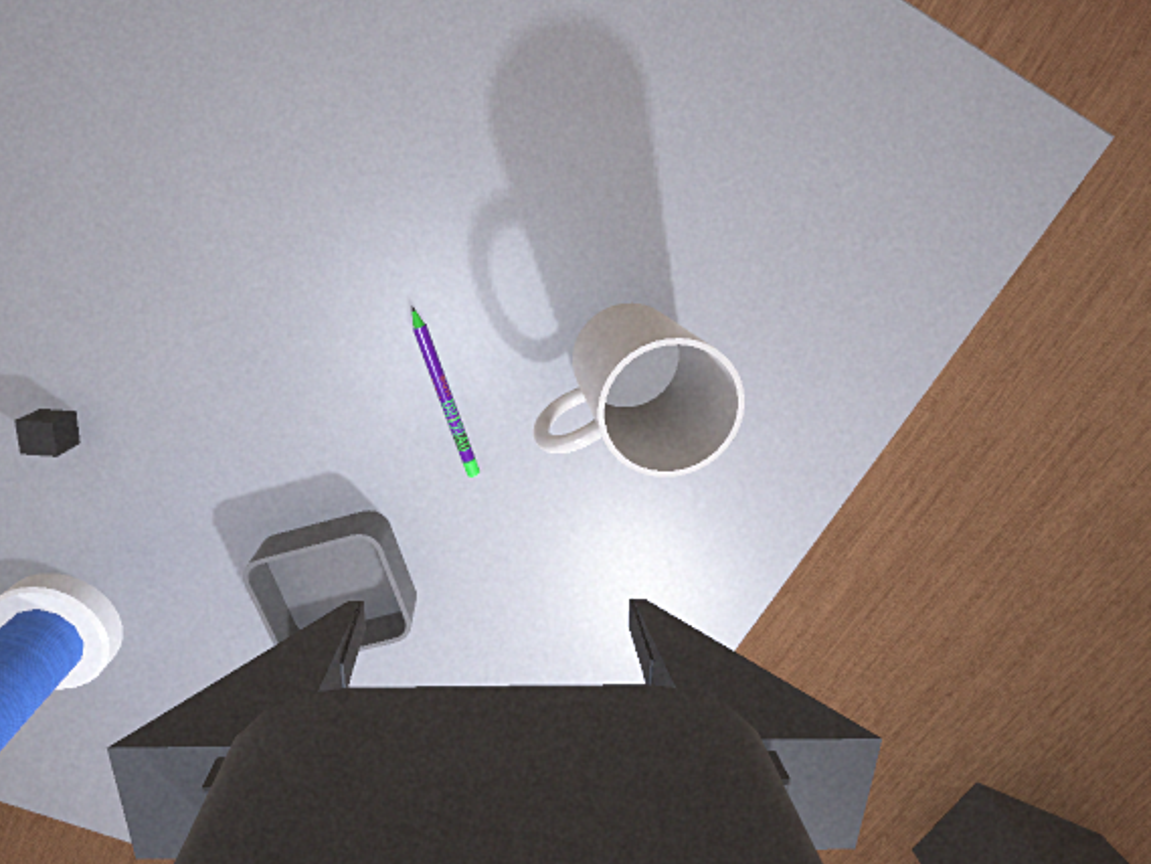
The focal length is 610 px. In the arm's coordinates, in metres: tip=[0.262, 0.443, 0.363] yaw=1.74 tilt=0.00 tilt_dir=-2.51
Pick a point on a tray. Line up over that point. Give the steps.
Tray: pixel (332, 577)
Spot straight below the gripper: (496, 349)
Error right in the picture ≈ -0.122 m
Error up in the picture ≈ -0.172 m
Picture right, in the arm's axes = (cos(yaw), sin(yaw)) = (cos(1.74), sin(1.74)) = (-0.168, 0.986)
Picture up, in the arm's axes = (-sin(yaw), cos(yaw)) = (-0.986, -0.168)
Move = error right · picture right + error up · picture up = -0.122 · (-0.168, 0.986) + (-0.172) · (-0.986, -0.168) = (0.190, -0.091) m
Goal = tip + move = (0.262, 0.443) + (0.190, -0.091) = (0.452, 0.352) m
Length of the move = √(0.190² + (-0.091)²) = 0.211 m
Lined up before the move (within 0.02 m)? 0.211 ≥ 0.02, so no
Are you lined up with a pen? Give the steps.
Pen: pixel (444, 395)
Spot straight below the gripper: (496, 349)
Error right in the picture ≈ -0.034 m
Error up in the picture ≈ -0.029 m
Picture right, in the arm's axes = (cos(yaw), sin(yaw)) = (cos(1.74), sin(1.74)) = (-0.168, 0.986)
Picture up, in the arm's axes = (-sin(yaw), cos(yaw)) = (-0.986, -0.168)
Move = error right · picture right + error up · picture up = -0.034 · (-0.168, 0.986) + (-0.029) · (-0.986, -0.168) = (0.034, -0.029) m
Goal = tip + move = (0.262, 0.443) + (0.034, -0.029) = (0.296, 0.414) m
Length of the move = √(0.034² + (-0.029)²) = 0.045 m
Lined up (within 0.02 m)? 0.045 ≥ 0.02, so no
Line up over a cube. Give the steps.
Cube: pixel (47, 432)
Spot straight below the gripper: (496, 349)
Error right in the picture ≈ -0.288 m
Error up in the picture ≈ -0.048 m
Picture right, in the arm's axes = (cos(yaw), sin(yaw)) = (cos(1.74), sin(1.74)) = (-0.168, 0.986)
Picture up, in the arm's axes = (-sin(yaw), cos(yaw)) = (-0.986, -0.168)
Move = error right · picture right + error up · picture up = -0.288 · (-0.168, 0.986) + (-0.048) · (-0.986, -0.168) = (0.096, -0.276) m
Goal = tip + move = (0.262, 0.443) + (0.096, -0.276) = (0.358, 0.167) m
Length of the move = √(0.096² + (-0.276)²) = 0.292 m
Lined up before the move (within 0.02 m)? 0.292 ≥ 0.02, so no
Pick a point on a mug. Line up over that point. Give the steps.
Mug: pixel (650, 397)
Spot straight below the gripper: (496, 349)
Error right in the picture ≈ 0.104 m
Error up in the picture ≈ -0.033 m
Picture right, in the arm's axes = (cos(yaw), sin(yaw)) = (cos(1.74), sin(1.74)) = (-0.168, 0.986)
Picture up, in the arm's axes = (-sin(yaw), cos(yaw)) = (-0.986, -0.168)
Move = error right · picture right + error up · picture up = 0.104 · (-0.168, 0.986) + (-0.033) · (-0.986, -0.168) = (0.015, 0.108) m
Goal = tip + move = (0.262, 0.443) + (0.015, 0.108) = (0.277, 0.551) m
Length of the move = √(0.015² + 0.108²) = 0.109 m
Lined up before the move (within 0.02 m)? 0.109 ≥ 0.02, so no
